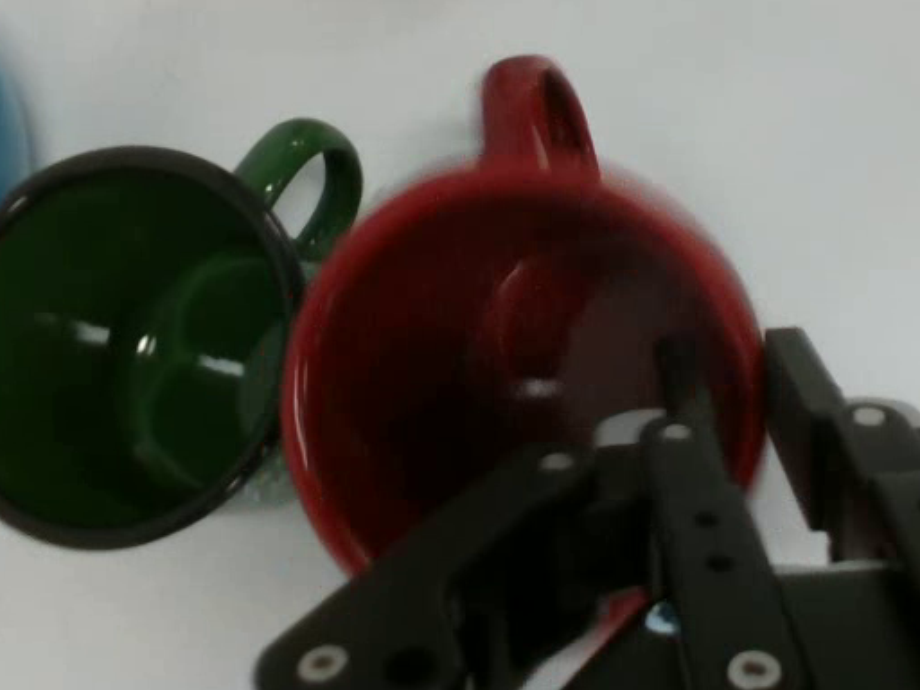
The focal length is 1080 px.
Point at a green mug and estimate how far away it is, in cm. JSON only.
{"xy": [123, 342], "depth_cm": 29.9}
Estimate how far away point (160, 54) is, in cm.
34.2
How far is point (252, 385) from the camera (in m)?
0.303
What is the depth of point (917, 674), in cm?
9.9
